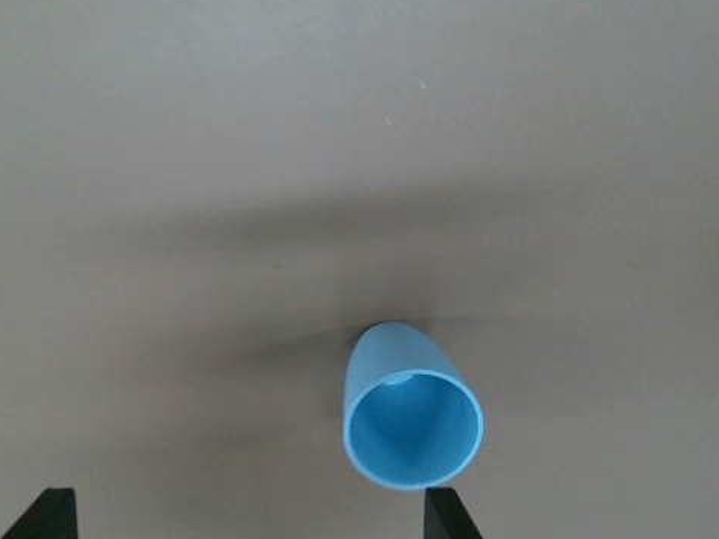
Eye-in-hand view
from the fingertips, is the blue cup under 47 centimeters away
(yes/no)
yes
